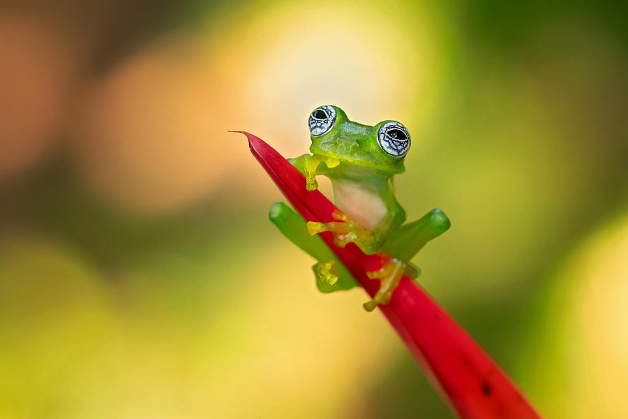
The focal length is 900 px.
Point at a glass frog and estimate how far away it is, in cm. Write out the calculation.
Pixel: (359, 202)
Edge pixels: (336, 107), (381, 302)
Size in the image = sqrt((381 - 336)^2 + (302 - 107)^2) = 200 px
Real size: about 2.1 cm
Depth = focal length * real size / size in the image = 900 * 2.1 / 200 = 9.4 cm
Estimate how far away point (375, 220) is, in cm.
9.5
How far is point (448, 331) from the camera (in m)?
0.074
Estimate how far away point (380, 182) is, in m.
0.096
